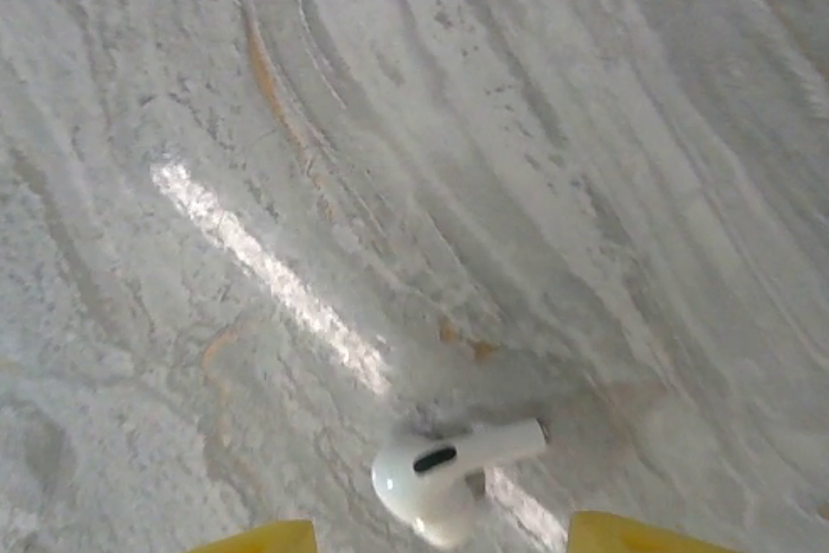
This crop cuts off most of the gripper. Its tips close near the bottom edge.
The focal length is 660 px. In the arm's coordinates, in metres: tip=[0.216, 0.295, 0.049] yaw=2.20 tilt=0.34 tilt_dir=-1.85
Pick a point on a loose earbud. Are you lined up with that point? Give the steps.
Loose earbud: at (442, 476)
Spot straight below the gripper: (476, 460)
Gap right in the picture: about -0.005 m
Gap up in the picture: about -0.002 m
Picture right, in the arm's axes = (cos(yaw), sin(yaw)) = (cos(2.20), sin(2.20)) = (-0.589, 0.808)
Picture up, in the arm's axes = (-sin(yaw), cos(yaw)) = (-0.808, -0.589)
Move = gap right * picture right + gap up * picture up = -0.005 * (-0.589, 0.808) + (-0.002) * (-0.808, -0.589) = (0.005, -0.003) m
New position = tip + move = (0.216, 0.295) + (0.005, -0.003) = (0.221, 0.292) m
Length of the move = sqrt(0.005^2 + (-0.003)^2) = 0.006 m
Lined up (within 0.02 m)? 0.006 < 0.02, so yes
